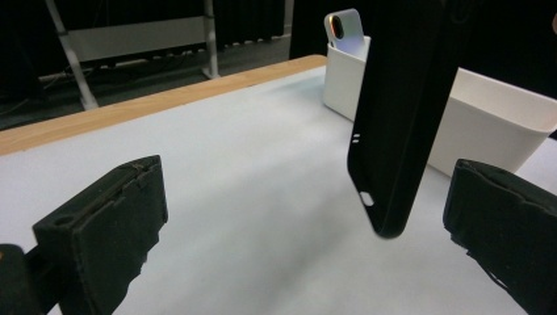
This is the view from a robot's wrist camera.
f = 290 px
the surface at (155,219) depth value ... 8.3 cm
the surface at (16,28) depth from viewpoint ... 140.9 cm
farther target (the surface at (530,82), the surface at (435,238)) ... the surface at (530,82)
